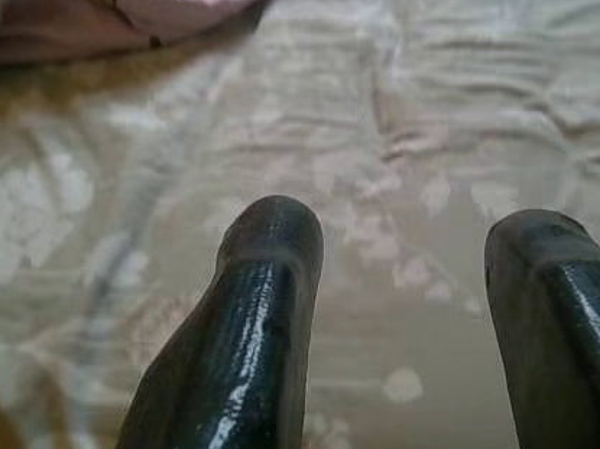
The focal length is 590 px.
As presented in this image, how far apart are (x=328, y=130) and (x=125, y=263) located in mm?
179

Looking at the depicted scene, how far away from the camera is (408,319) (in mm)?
349

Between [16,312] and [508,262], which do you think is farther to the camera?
[16,312]

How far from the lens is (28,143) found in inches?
19.18

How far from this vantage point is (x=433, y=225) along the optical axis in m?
0.39

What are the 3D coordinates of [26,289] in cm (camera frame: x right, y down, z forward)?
(-18.2, 4.3, 40.5)

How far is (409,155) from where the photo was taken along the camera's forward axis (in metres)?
0.43

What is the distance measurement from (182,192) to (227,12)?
0.20 m

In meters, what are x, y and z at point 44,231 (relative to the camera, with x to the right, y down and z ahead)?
(-0.183, 0.005, 0.432)

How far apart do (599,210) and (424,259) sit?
0.13 meters

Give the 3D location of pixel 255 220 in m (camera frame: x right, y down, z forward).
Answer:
(-0.007, -0.001, 0.092)

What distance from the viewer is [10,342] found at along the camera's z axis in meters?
0.38

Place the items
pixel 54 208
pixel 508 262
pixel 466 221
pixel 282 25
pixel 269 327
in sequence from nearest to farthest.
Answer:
pixel 269 327
pixel 508 262
pixel 466 221
pixel 54 208
pixel 282 25

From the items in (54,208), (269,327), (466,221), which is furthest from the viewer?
(54,208)

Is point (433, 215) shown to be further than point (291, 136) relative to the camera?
No

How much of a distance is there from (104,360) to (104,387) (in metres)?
0.02

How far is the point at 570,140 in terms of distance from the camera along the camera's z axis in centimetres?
41.1

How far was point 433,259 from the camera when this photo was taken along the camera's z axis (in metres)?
0.37

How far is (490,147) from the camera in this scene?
418 millimetres

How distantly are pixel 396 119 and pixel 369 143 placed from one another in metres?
0.03

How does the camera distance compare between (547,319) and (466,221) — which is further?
(466,221)

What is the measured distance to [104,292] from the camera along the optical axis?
0.40 m

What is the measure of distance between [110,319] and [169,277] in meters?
0.04
